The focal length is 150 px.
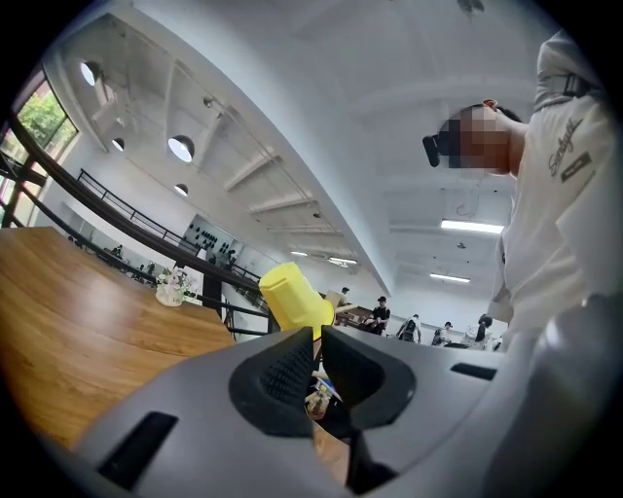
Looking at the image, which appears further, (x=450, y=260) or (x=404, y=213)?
(x=450, y=260)

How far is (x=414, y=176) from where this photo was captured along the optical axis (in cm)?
229.4

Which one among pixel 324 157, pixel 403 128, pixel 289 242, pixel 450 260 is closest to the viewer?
pixel 324 157

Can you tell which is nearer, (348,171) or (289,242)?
(348,171)

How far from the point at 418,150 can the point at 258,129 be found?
8.038 ft

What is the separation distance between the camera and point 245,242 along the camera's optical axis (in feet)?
23.000

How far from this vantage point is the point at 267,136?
110.8 centimetres

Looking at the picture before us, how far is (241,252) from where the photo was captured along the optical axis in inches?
293.81

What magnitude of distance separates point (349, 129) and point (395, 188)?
1.576m

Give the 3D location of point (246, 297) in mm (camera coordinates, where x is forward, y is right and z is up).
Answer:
(4725, -2355, -1601)

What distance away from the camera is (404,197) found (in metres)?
2.803

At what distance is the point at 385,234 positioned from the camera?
3444 mm

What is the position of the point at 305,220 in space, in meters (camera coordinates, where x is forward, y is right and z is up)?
(5.446, -0.346, 1.176)

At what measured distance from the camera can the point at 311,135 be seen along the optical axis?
1.301 m

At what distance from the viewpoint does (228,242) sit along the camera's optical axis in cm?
741.1

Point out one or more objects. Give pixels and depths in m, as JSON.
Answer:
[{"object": "yellow cup", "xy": [295, 301], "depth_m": 0.143}]

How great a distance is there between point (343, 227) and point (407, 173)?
175.7cm

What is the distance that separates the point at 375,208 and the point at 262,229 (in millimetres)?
6218
